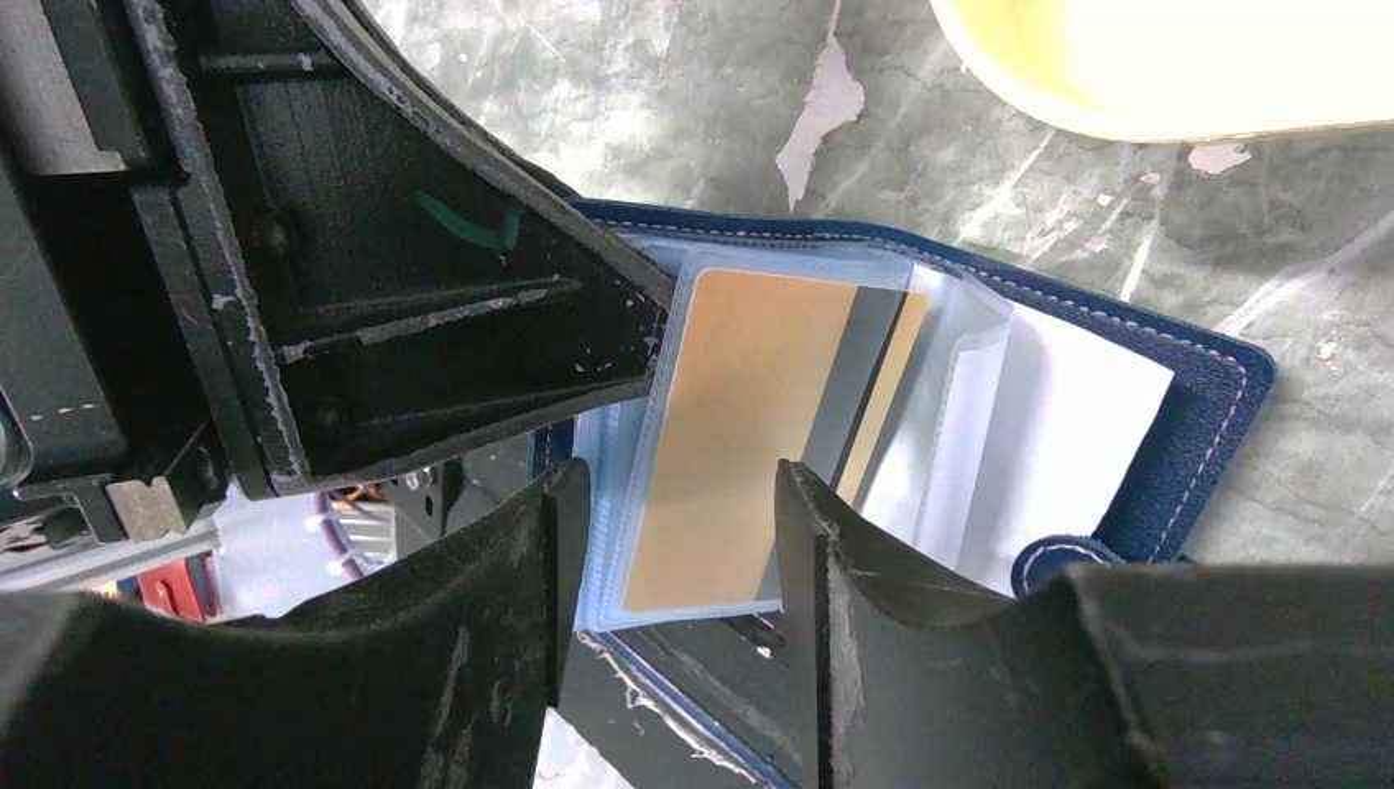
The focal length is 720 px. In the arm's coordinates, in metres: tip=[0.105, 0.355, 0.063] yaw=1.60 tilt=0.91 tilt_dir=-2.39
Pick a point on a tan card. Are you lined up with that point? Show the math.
Tan card: pixel (740, 380)
Where the gripper would land if lowered straight down: (682, 480)
Gap right in the image ~ 0.009 m
Gap up in the image ~ 0.022 m
Image right, in the arm's axes = (cos(yaw), sin(yaw)) = (cos(1.60), sin(1.60)) = (-0.029, 1.000)
Image up, in the arm's axes = (-sin(yaw), cos(yaw)) = (-1.000, -0.029)
Move = gap right * image right + gap up * image up = 0.009 * (-0.029, 1.000) + 0.022 * (-1.000, -0.029) = (-0.022, 0.008) m
Goal = tip + move = (0.105, 0.355) + (-0.022, 0.008) = (0.083, 0.363) m
Distance to move = sqrt((-0.022)**2 + 0.008**2) = 0.023 m
Lined up (within 0.02 m)? 0.023 >= 0.02, so no
